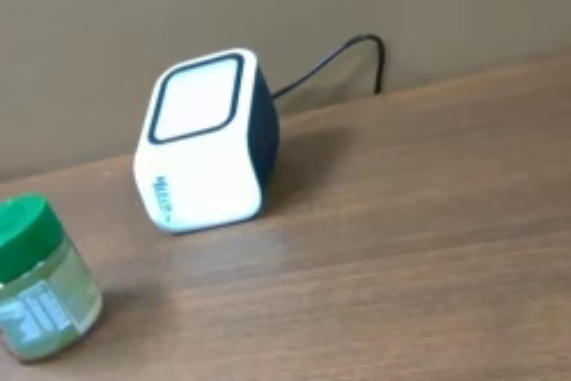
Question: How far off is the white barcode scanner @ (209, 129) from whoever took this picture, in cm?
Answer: Relative to the camera, the white barcode scanner @ (209, 129) sits at a depth of 52.3 centimeters.

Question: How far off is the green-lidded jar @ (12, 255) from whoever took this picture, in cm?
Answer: Relative to the camera, the green-lidded jar @ (12, 255) sits at a depth of 42.5 centimeters.

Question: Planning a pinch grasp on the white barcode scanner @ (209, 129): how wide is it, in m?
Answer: The span of the white barcode scanner @ (209, 129) from edge to edge is 0.109 meters.

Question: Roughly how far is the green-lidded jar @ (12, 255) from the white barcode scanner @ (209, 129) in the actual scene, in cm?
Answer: The white barcode scanner @ (209, 129) lies at a distance from the green-lidded jar @ (12, 255) of about 15.4 centimeters.

